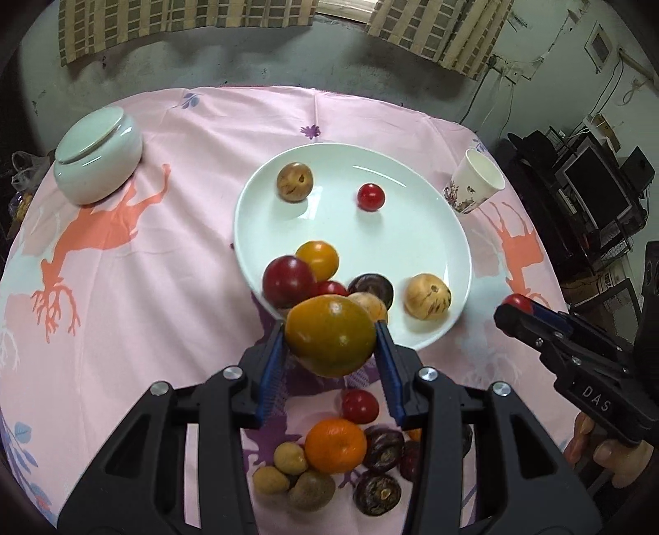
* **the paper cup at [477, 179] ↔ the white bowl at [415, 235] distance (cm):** 11.3
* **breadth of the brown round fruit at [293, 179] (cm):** 3.9
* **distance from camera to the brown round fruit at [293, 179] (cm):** 24.8
